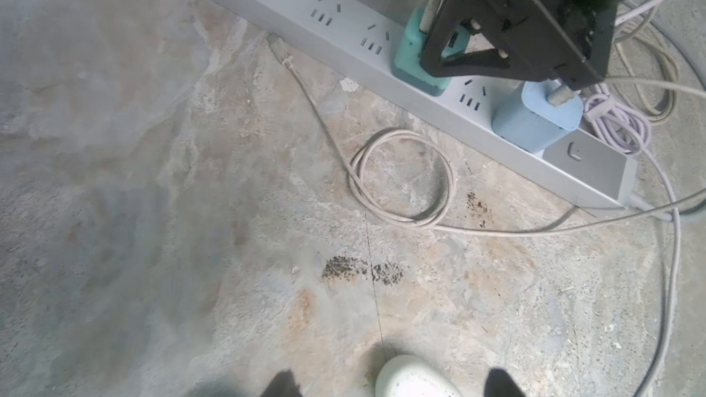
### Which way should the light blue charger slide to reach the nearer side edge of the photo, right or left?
right

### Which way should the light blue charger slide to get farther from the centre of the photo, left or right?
right

